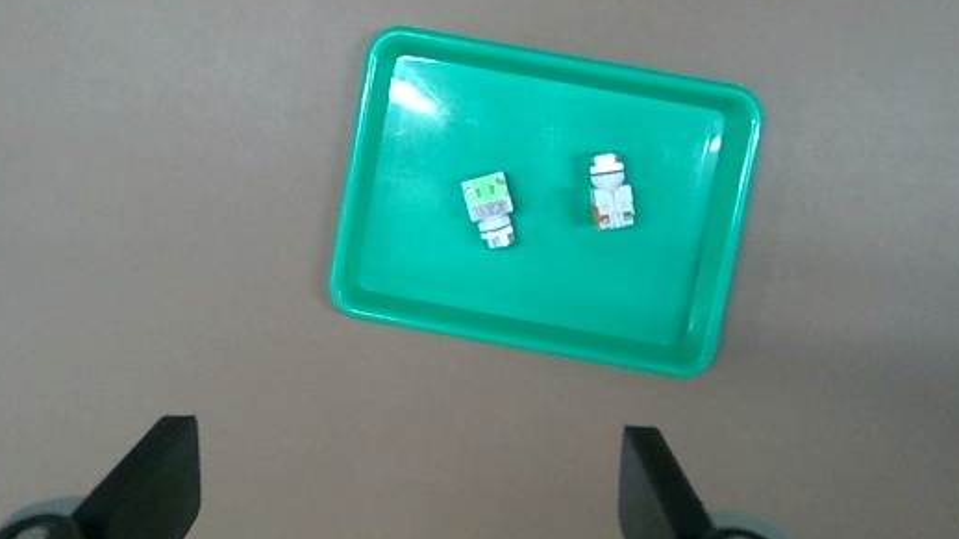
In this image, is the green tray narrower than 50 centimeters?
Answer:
Yes.
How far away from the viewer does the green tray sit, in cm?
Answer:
Around 63 centimeters.
